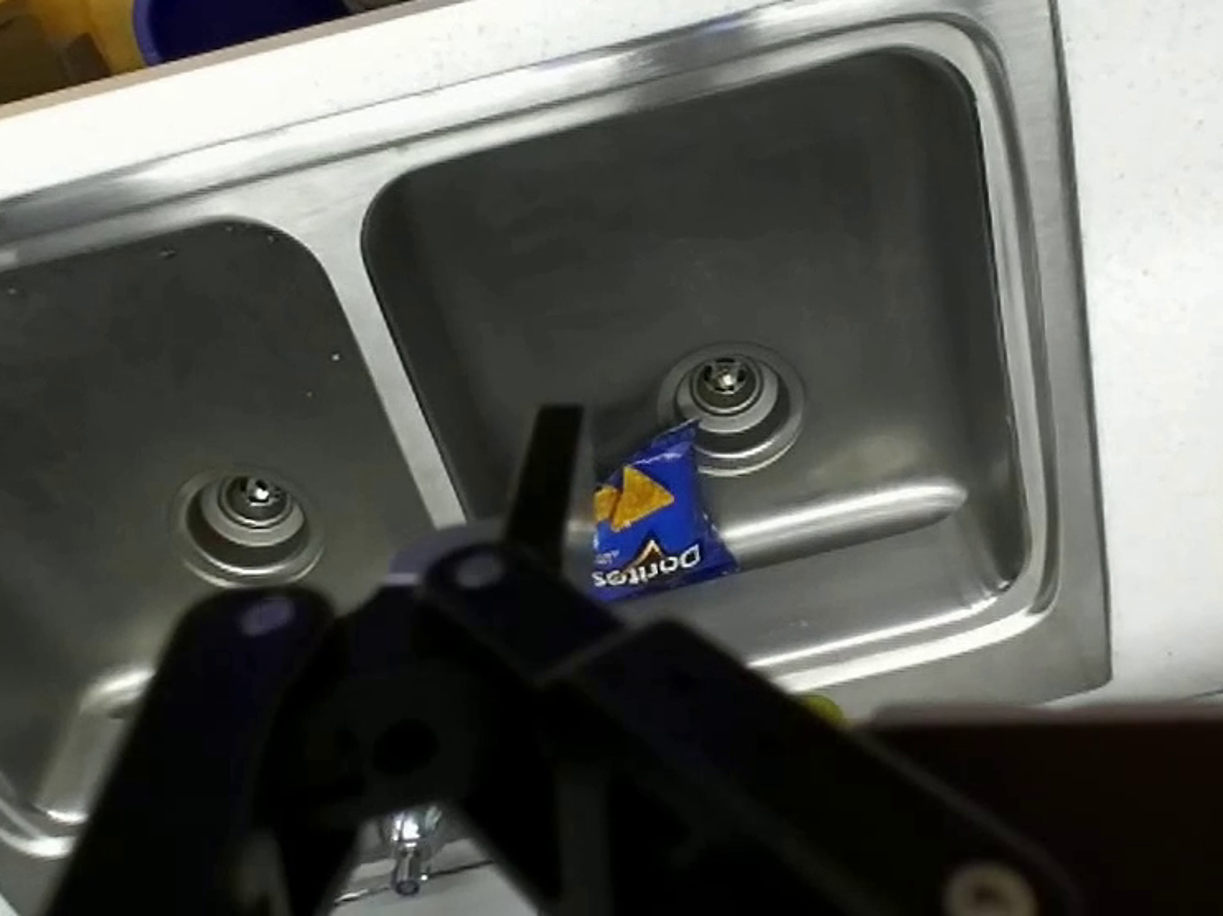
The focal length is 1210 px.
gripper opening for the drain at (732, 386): 81 millimeters
